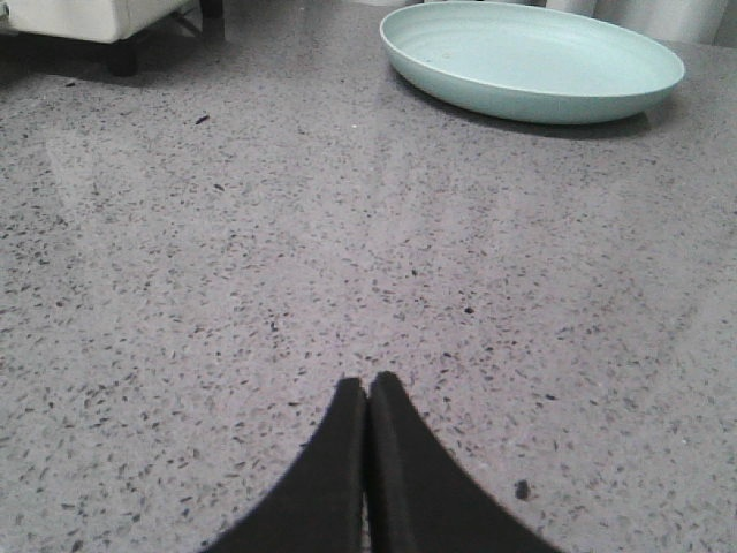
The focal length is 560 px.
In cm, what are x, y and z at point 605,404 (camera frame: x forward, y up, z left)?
(17.6, -4.3, -7.2)

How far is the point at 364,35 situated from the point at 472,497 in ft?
1.45

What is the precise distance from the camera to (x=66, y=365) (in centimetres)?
17.1

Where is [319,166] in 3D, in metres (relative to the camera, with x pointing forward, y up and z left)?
(0.282, 0.049, 0.027)

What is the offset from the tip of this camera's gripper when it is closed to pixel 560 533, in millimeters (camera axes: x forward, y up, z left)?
(25, -36, -46)

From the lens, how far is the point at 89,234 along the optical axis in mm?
223

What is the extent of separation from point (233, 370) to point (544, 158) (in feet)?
0.69

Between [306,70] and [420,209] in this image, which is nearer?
[420,209]

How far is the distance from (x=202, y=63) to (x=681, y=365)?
33.2 centimetres

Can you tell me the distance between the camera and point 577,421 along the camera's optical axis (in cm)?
17.0

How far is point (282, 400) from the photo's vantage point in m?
0.17

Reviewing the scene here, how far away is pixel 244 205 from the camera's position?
248mm

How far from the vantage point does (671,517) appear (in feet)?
0.48

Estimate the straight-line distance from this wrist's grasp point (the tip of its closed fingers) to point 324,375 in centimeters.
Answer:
6.1

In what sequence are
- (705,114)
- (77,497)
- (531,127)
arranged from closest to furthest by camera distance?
(77,497) → (531,127) → (705,114)

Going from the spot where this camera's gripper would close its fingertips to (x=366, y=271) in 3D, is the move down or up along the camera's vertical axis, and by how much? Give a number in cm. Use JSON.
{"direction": "up", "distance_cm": 2.9}

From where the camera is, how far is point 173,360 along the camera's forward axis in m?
0.18

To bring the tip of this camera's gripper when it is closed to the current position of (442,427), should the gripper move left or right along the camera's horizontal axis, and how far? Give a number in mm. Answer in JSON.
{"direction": "right", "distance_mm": 20}

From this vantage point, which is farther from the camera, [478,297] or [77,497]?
[478,297]

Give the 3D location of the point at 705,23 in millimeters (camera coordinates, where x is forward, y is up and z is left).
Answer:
(540, 229, -316)

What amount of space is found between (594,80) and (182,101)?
27.7 centimetres

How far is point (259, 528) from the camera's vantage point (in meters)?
0.07

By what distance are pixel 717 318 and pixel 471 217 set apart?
103 mm

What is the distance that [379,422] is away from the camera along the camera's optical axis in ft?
0.30

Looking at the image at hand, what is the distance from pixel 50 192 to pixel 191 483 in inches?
6.29

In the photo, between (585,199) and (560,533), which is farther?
(585,199)

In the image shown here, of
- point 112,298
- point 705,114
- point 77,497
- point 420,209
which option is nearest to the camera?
point 77,497
